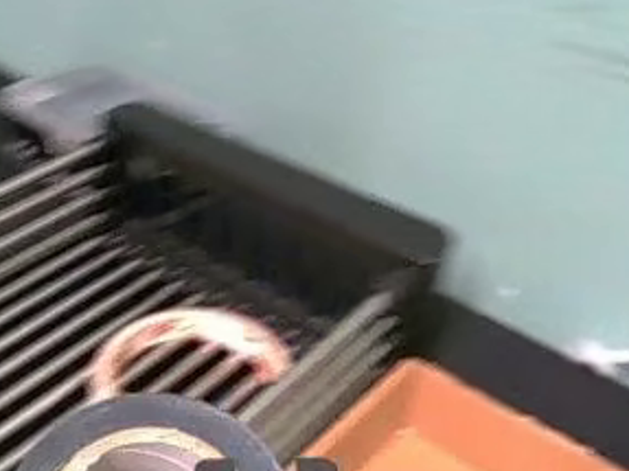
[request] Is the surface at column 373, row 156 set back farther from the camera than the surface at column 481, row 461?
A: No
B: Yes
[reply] B
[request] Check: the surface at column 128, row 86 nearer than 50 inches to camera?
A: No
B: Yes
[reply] B
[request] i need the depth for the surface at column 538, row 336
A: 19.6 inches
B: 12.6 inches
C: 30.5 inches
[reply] A
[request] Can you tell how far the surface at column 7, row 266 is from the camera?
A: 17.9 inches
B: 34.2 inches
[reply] A
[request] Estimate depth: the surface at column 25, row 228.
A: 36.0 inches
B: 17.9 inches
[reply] B
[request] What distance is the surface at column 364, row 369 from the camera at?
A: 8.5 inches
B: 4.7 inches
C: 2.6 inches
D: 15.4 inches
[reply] D
